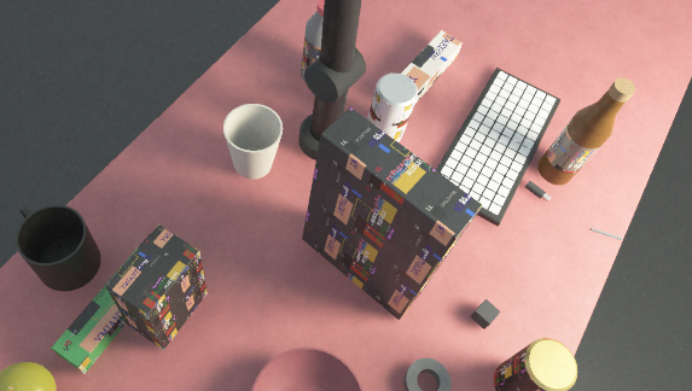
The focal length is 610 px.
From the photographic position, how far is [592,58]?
1.206 m

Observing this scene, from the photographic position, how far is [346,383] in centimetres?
82.9

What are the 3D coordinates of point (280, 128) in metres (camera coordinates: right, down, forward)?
(-0.097, -0.100, 0.910)

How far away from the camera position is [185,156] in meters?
0.982

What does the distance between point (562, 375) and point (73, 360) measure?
1.995 feet

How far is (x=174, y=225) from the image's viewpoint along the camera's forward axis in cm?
92.3

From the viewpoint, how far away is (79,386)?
80.0 centimetres

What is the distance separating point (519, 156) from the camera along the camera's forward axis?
1.050 metres

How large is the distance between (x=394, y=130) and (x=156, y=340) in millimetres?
480

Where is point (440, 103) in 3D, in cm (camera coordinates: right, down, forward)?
(16.9, -16.6, 110.3)

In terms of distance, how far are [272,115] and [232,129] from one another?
0.067 m

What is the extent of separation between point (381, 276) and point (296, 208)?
198mm

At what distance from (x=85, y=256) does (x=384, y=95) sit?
0.486 metres

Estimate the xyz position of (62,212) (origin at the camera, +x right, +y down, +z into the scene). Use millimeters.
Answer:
(-386, 24, 825)

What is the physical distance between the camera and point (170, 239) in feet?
2.448

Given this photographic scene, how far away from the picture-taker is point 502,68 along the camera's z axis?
1.163m

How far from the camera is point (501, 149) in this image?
1.052 metres
